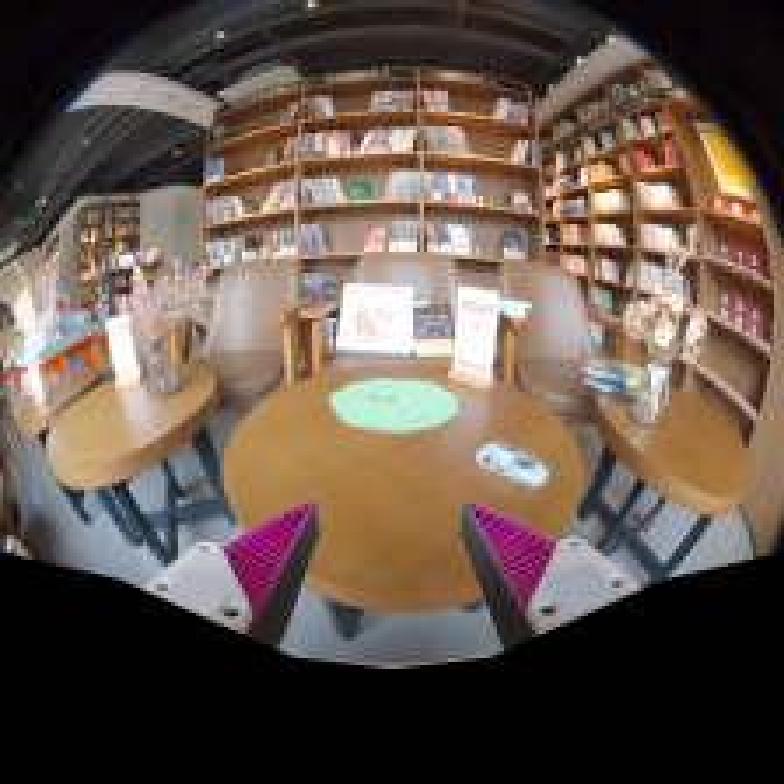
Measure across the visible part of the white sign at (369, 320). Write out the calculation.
True size ~ 28.6 cm
Endpoints: (341, 320), (411, 320)
Size in pixels = 411 - 341 = 70 px
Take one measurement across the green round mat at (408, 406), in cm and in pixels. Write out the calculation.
True size ~ 24.8 cm
Endpoints: (330, 406), (456, 406)
Size in pixels = 456 - 330 = 126 px
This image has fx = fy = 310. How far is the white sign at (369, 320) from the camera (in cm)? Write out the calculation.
Distance from the camera = focal length * true size / size in pixels = 310 * 28.6 / 70 = 126.7 cm
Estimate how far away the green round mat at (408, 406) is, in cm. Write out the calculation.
Distance from the camera = focal length * true size / size in pixels = 310 * 24.8 / 126 = 61.0 cm
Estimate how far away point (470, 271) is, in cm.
222.4
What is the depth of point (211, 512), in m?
0.79
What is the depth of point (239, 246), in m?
2.01
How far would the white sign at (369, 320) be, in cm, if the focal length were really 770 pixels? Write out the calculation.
Distance from the camera = focal length * true size / size in pixels = 770 * 28.6 / 70 = 314.6 cm
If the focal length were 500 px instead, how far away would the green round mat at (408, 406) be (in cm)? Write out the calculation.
Distance from the camera = focal length * true size / size in pixels = 500 * 24.8 / 126 = 98.4 cm
